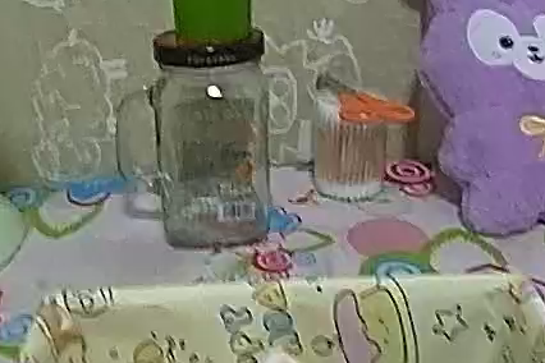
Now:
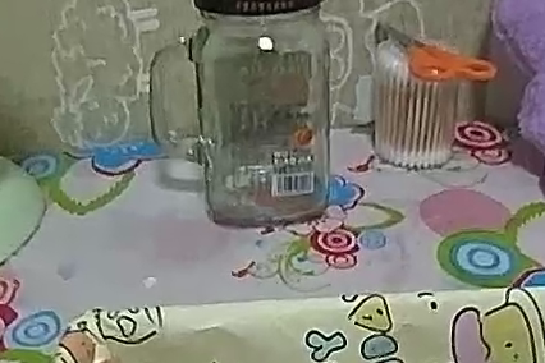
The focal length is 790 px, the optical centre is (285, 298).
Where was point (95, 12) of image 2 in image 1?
[72, 62]
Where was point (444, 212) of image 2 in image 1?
[369, 237]
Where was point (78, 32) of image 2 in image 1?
[57, 80]
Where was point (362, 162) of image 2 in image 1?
[302, 196]
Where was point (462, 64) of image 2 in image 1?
[386, 108]
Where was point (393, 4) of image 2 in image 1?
[332, 56]
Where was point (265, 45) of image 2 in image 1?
[213, 93]
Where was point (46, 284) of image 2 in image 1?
[26, 293]
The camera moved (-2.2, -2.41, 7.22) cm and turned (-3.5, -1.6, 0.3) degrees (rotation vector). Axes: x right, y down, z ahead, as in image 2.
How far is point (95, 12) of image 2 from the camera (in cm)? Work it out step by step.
Match in image 1: (72, 62)
Lens distortion: too large to triangulate
Depth: about 50.6 cm
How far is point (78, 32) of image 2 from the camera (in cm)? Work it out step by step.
Match in image 1: (57, 80)
Lens distortion: too large to triangulate
Depth: about 51.3 cm
